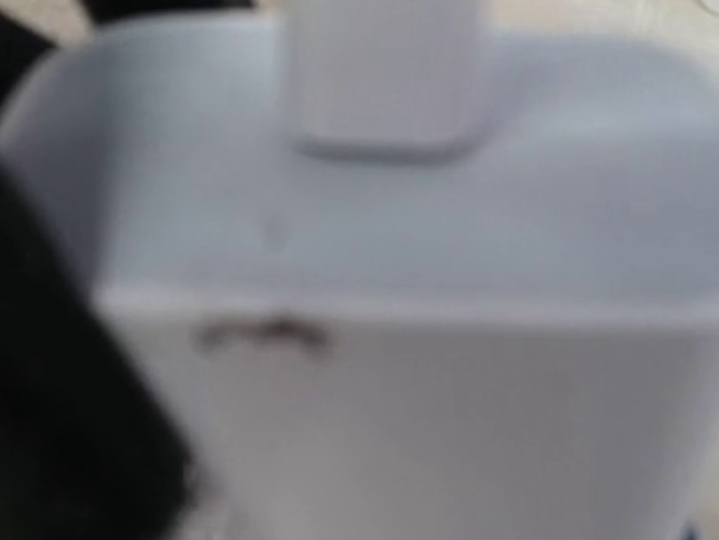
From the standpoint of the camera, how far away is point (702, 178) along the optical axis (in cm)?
4.8

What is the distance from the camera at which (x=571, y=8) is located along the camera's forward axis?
1.139 ft

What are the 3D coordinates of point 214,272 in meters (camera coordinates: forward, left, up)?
(0.044, 0.007, 0.000)

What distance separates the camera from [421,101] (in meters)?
0.047

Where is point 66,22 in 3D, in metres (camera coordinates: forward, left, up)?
(0.333, 0.102, 0.087)

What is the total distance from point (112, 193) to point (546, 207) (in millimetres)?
21

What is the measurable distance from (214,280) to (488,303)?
1.2cm

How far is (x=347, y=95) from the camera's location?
47mm

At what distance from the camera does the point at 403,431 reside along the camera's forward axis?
0.048 meters

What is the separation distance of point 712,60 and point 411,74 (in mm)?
308

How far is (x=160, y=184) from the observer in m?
0.049

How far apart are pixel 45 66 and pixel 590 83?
0.103 ft

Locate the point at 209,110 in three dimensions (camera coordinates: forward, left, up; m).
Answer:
(0.053, 0.008, 0.009)

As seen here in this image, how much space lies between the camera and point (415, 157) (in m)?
0.049

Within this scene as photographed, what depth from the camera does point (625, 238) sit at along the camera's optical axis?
4.5 centimetres

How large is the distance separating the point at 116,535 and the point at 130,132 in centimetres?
2.1

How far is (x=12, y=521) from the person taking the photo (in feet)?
0.145

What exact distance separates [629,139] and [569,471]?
0.017 m
